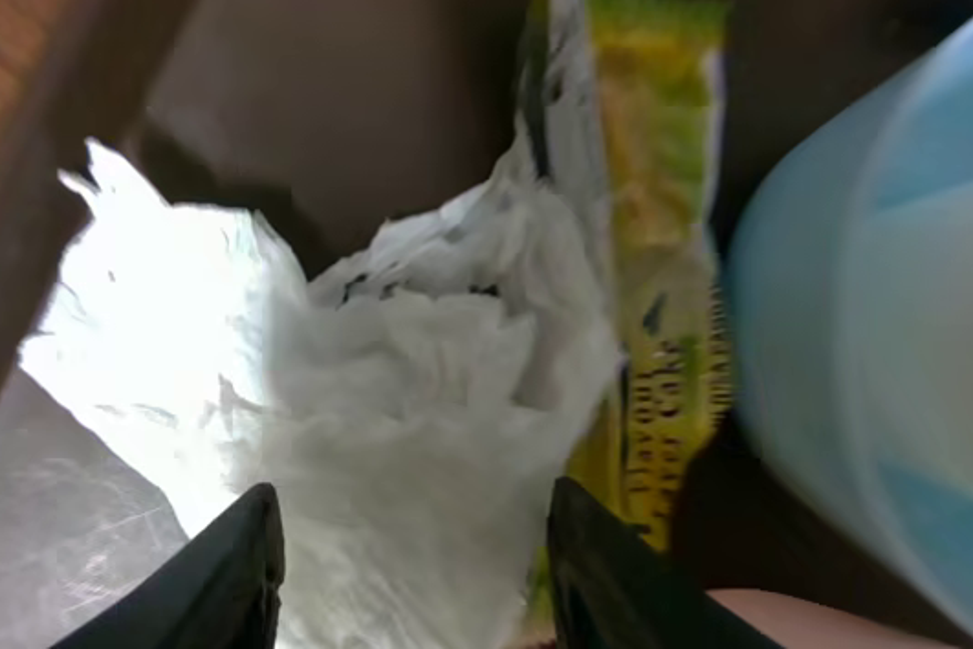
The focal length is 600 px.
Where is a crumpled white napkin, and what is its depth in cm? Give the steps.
Location: (371, 356)
Edges: (54, 396), (605, 391)
Span in the image = sqrt((605 - 54)^2 + (396 - 391)^2) = 551 px
Actual span: about 10.0 cm
Depth = focal length * actual span / span in the image = 600 * 10.0 / 551 = 10.9 cm
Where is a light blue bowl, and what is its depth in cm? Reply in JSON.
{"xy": [874, 303], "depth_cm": 9.6}
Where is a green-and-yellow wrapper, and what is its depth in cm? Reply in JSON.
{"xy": [656, 264], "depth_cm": 11.5}
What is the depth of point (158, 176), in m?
0.12
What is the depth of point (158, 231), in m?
0.11
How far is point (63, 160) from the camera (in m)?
0.12
